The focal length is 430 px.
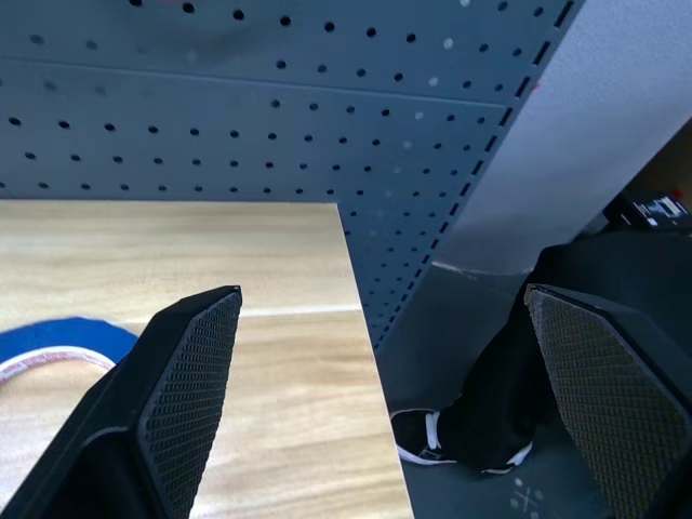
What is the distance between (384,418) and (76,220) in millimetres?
245

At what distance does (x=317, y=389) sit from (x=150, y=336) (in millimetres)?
178

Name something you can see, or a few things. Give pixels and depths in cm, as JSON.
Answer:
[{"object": "blue tape", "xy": [43, 342], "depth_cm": 21.8}]

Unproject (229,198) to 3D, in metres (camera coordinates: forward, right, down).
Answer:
(0.341, -0.089, -0.048)

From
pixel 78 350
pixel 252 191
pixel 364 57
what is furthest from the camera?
pixel 252 191

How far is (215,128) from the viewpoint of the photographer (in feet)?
0.952

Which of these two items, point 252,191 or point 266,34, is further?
point 252,191

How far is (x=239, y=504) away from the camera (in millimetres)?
193

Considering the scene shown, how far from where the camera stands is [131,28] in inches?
8.86

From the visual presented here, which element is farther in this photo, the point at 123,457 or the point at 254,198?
the point at 254,198

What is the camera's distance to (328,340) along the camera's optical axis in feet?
0.858

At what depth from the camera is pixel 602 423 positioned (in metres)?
0.073

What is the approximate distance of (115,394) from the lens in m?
0.061

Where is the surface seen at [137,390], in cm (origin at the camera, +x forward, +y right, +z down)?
(6.1, -2.9, 1.9)

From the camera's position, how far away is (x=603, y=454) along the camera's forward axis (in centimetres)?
7.3

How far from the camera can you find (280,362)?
24.4 centimetres

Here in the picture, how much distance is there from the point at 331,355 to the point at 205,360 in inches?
7.09
